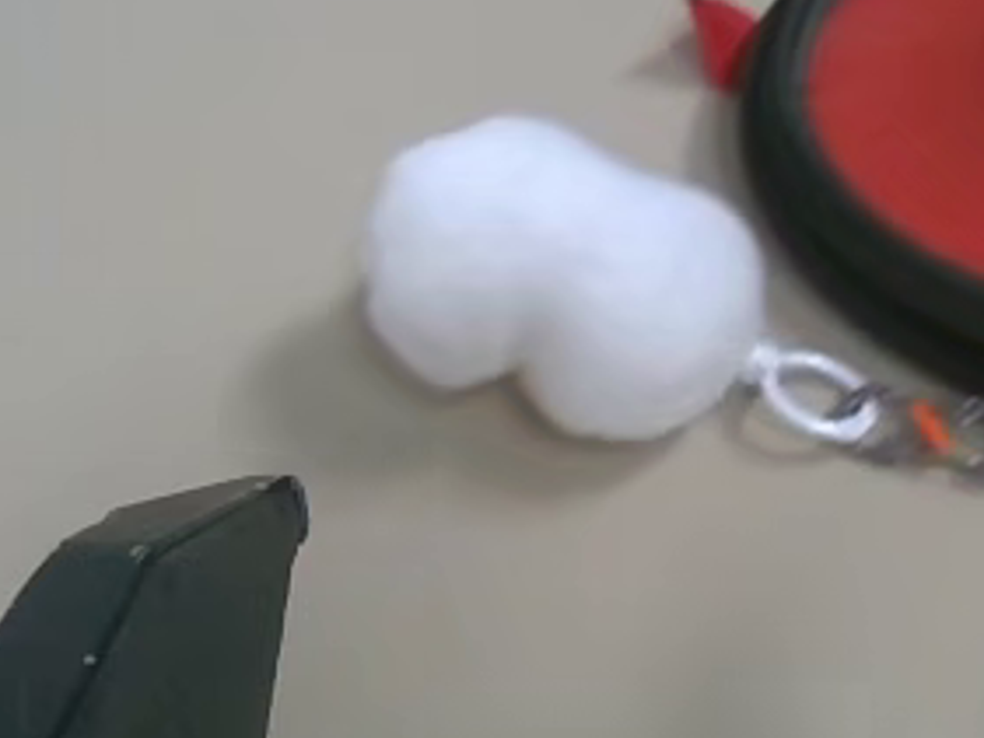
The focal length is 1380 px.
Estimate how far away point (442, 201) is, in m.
0.212
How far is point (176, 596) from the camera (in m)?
0.077
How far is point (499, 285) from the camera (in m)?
0.213
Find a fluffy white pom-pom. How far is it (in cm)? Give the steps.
Position in the image: (544, 260)
Edges: (376, 210), (746, 349)
Size in the image = √((746 − 376)² + (349 − 210)²) = 395 px
Physical size ≈ 6.4 cm
Depth = focal length × physical size / size in the image = 1380 × 6.4 / 395 = 22.4 cm
